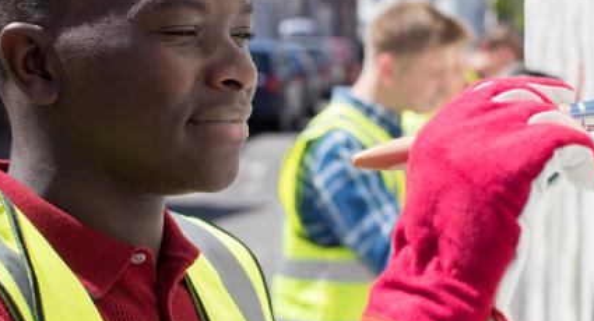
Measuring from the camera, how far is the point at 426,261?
48.6 inches

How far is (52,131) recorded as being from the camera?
5.25ft

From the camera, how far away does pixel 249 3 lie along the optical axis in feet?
5.46

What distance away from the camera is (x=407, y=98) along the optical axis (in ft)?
14.3

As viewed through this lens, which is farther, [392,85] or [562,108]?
[392,85]

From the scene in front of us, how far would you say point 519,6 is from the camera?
3945 centimetres

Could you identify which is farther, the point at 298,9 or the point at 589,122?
the point at 298,9

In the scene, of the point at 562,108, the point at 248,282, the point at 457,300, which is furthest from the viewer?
the point at 248,282

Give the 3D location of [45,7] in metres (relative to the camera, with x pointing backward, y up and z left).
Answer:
(-1.59, 0.17, 0.28)

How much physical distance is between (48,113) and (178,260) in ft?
0.81

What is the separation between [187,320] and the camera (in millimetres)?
1699

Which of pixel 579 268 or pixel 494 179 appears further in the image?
pixel 579 268

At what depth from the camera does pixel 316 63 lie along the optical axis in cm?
3039

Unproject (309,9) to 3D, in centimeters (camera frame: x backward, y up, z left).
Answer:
(-6430, 689, -57)

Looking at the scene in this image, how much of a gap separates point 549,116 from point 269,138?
72.4ft

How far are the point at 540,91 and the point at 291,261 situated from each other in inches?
105

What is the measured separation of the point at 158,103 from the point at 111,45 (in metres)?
0.08

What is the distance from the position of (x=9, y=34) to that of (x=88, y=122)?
0.45 ft

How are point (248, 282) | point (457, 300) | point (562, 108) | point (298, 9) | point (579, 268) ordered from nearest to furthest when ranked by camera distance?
point (457, 300), point (562, 108), point (248, 282), point (579, 268), point (298, 9)

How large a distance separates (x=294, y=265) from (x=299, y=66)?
22.8 m

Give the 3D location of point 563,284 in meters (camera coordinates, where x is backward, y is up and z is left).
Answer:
(-4.79, -0.42, -0.91)

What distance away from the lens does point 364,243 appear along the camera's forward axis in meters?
3.83

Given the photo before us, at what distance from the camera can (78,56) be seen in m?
1.56
